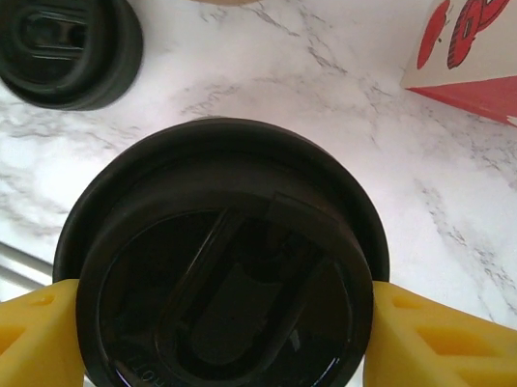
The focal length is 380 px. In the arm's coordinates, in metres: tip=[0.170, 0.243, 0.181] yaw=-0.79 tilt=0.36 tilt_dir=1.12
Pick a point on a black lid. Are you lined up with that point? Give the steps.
Black lid: pixel (67, 39)
Going straight down, the gripper lands at: (222, 305)
Offset right in the image ≈ -0.107 m
Offset up in the image ≈ 0.094 m
Image right, in the arm's axes = (cos(yaw), sin(yaw)) = (cos(-0.79), sin(-0.79)) = (0.704, -0.710)
Image up, in the arm's axes = (-sin(yaw), cos(yaw)) = (0.710, 0.704)
Move = offset right · image right + offset up · image up = -0.107 · (0.704, -0.710) + 0.094 · (0.710, 0.704) = (-0.009, 0.142) m
Goal = tip + move = (0.170, 0.243) + (-0.009, 0.142) = (0.161, 0.385) m
Length of the move = √((-0.009)² + 0.142²) = 0.142 m
Lined up (within 0.02 m)? 0.142 ≥ 0.02, so no
